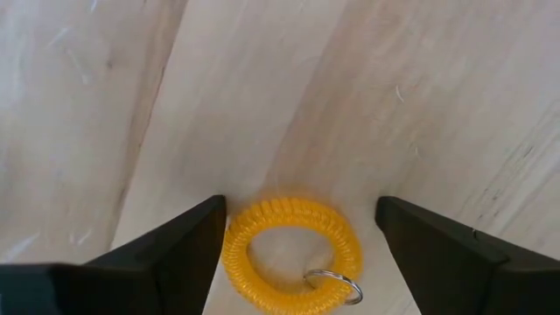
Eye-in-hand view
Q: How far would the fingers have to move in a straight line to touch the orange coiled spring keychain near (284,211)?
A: The fingertips are 2.4 cm from the orange coiled spring keychain.
